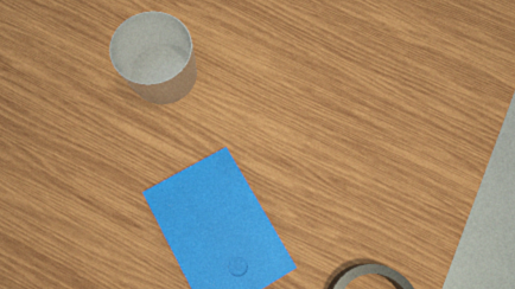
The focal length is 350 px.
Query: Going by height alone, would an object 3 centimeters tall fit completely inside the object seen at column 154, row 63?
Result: Yes
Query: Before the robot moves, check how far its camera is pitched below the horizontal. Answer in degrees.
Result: 72
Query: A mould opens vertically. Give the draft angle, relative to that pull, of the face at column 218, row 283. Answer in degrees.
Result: 90
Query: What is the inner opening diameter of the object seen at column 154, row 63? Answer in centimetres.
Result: 9
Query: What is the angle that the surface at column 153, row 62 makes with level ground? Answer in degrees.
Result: 0
